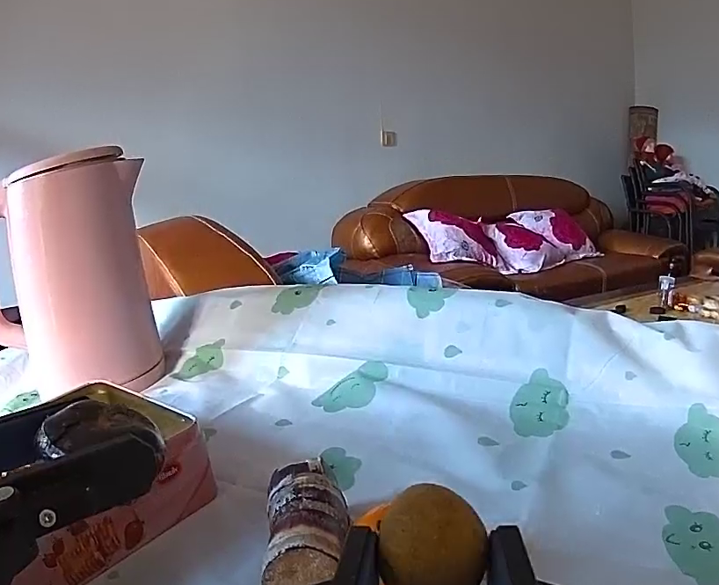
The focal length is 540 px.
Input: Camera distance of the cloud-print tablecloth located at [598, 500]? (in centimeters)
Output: Its depth is about 25.1 cm.
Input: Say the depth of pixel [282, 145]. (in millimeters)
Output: 2752 mm or so.
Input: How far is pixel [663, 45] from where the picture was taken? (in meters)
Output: Looks like 3.755 m.
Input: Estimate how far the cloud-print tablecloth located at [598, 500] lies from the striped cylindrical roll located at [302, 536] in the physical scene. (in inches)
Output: Best guess: 6.3 in.
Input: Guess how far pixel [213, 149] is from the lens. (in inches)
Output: Somewhere near 101.2 in.
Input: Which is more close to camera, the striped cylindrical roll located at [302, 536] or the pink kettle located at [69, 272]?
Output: The striped cylindrical roll.
